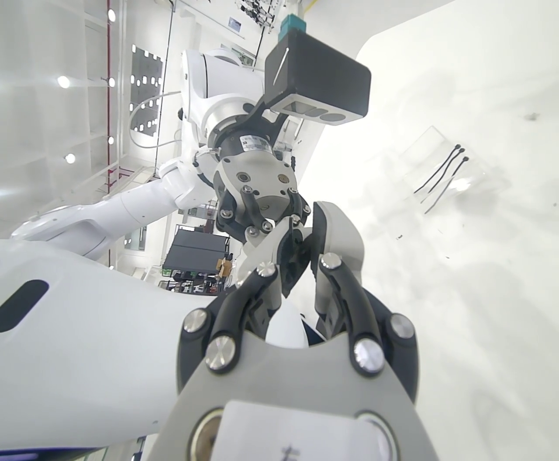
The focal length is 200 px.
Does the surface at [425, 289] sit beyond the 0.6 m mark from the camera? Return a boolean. false
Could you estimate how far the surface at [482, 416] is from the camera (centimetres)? approximately 20.0 cm
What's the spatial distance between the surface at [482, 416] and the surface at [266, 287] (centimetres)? approximately 30.2 cm
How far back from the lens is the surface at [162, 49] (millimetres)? approximately 6214 mm
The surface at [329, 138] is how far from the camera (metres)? approximately 0.615 m
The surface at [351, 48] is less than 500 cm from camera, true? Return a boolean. true
